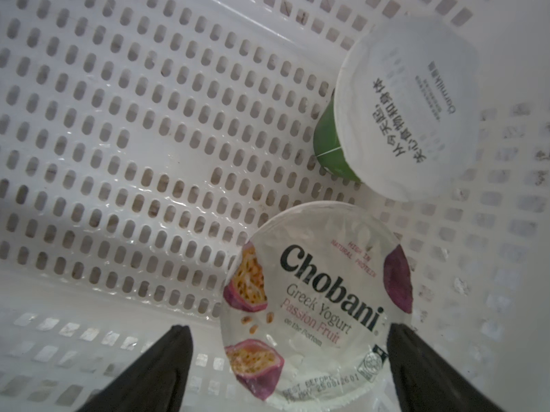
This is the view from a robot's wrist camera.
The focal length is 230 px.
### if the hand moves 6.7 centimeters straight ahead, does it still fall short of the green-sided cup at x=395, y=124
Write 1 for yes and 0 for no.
0

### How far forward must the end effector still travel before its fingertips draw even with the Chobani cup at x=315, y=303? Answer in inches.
About 0.6 inches

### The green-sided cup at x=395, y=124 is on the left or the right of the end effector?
Right

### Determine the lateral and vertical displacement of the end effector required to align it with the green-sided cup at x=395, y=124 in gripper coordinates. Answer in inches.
1.6 inches to the right, 2.9 inches up

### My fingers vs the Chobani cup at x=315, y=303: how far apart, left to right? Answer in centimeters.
1.1 centimeters to the right

